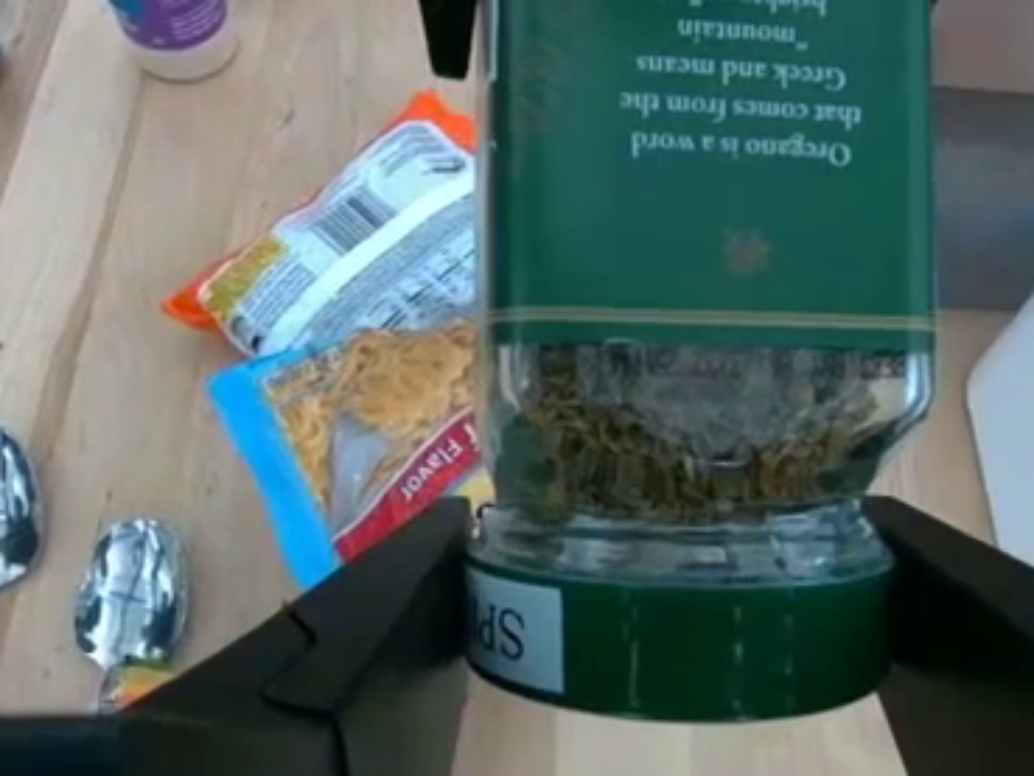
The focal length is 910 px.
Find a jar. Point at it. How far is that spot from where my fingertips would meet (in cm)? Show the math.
Where the fingertips would meet: pixel (661, 533), depth ≈ 10.9 cm
Jar: pixel (710, 270), depth ≈ 7.8 cm
Ahead = object depth - fingertip depth = 7.8 - 10.9 = -3.1 cm
Right of the fingertips ≈ 0.1 cm
Down from the fingertips ≈ -2.8 cm
Distance = sqrt(ahead^2 + right^2 + down^2) = sqrt((-3.1)^2 + 0.1^2 + (-2.8)^2) = 4.2 cm
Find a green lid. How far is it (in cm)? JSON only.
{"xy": [696, 651], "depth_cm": 7.6}
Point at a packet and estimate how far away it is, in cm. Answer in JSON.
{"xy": [348, 416], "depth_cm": 28.9}
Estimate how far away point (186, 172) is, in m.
0.383
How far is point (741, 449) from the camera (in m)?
0.080
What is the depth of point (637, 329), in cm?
7.7
